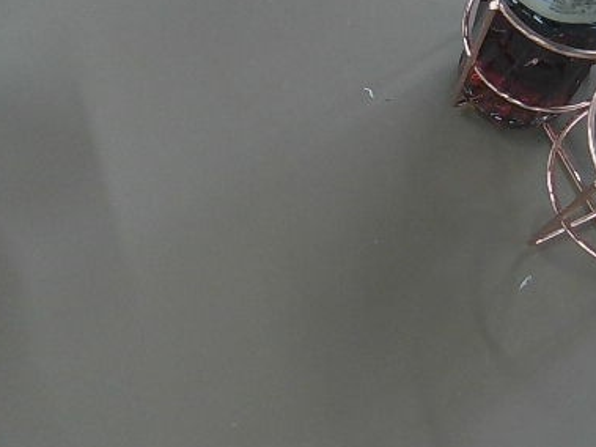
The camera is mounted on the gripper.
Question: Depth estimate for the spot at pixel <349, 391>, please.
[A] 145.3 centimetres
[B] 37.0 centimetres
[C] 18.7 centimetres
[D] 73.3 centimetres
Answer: [B]

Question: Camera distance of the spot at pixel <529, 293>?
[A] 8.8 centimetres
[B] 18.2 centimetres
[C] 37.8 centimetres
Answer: [C]

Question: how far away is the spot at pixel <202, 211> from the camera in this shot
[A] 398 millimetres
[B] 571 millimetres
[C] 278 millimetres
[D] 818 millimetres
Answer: [A]

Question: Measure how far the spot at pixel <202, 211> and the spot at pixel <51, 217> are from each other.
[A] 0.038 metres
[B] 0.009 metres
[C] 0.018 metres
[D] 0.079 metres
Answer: [D]

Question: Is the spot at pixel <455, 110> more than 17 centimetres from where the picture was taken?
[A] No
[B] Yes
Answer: [B]

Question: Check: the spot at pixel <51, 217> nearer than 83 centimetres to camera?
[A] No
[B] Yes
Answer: [B]

